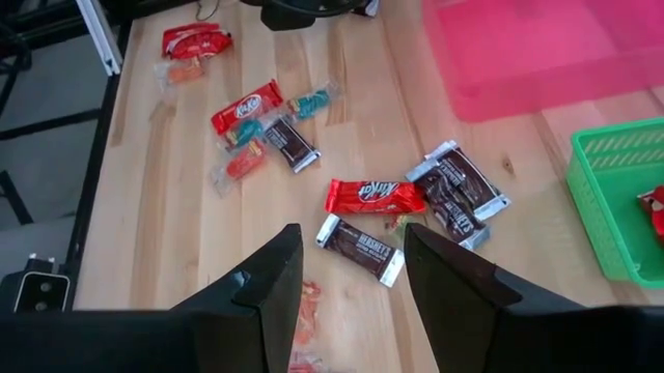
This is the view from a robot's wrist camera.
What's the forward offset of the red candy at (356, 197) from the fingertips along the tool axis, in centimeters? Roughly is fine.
around 19 cm
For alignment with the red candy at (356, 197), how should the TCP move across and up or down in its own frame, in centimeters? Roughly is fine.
right: 1 cm; down: 6 cm
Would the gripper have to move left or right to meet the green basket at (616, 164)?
right
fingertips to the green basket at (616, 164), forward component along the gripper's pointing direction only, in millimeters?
around 167 mm
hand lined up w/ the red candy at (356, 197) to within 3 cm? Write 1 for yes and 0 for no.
0
